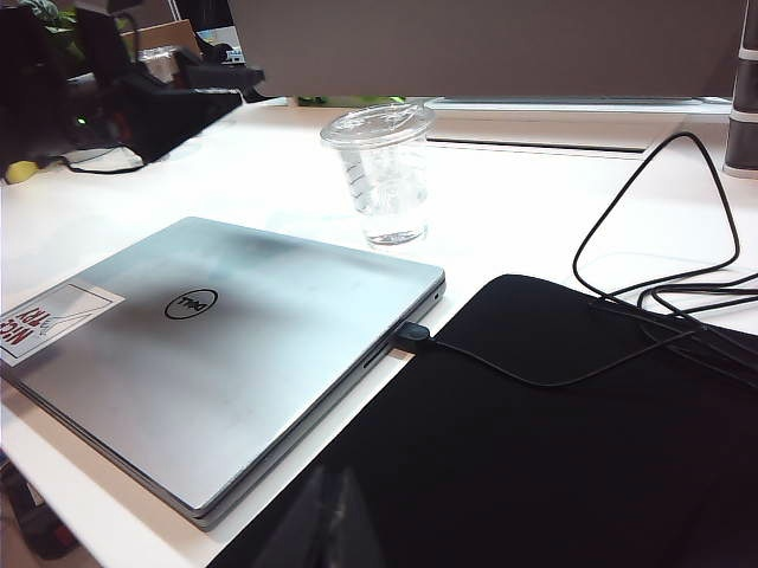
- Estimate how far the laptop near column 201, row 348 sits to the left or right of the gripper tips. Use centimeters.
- Left: 11.8 cm
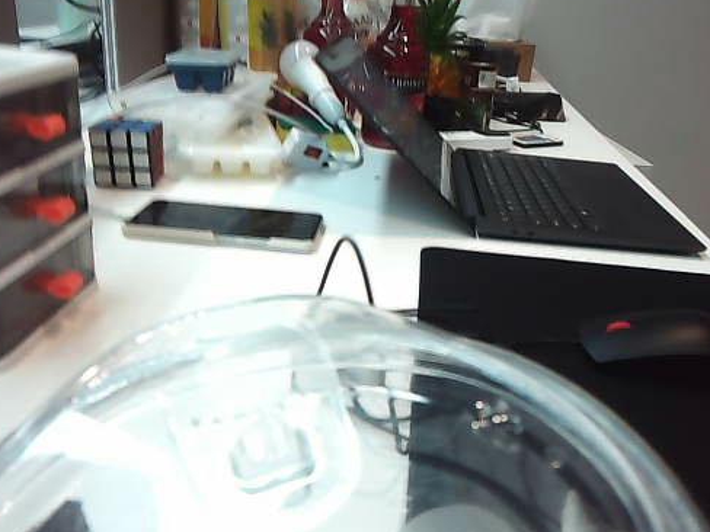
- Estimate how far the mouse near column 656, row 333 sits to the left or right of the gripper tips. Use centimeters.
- Right: 17.7 cm
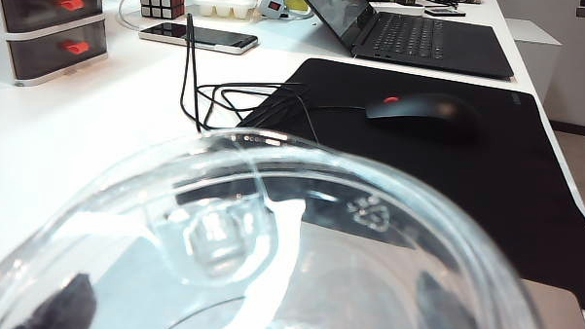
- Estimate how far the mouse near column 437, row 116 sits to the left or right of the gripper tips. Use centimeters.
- Right: 13.7 cm
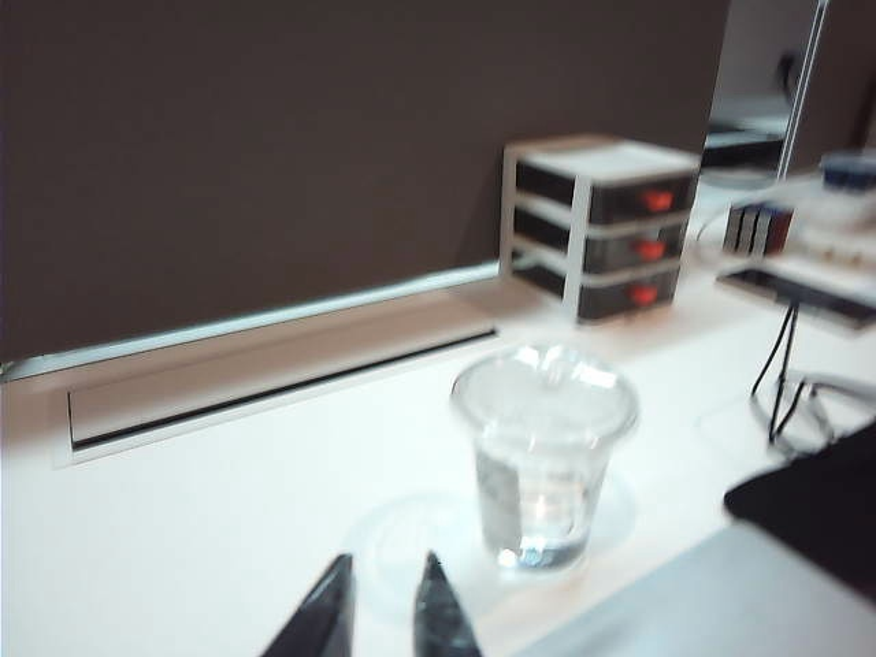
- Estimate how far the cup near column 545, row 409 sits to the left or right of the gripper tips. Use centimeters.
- Right: 5.5 cm
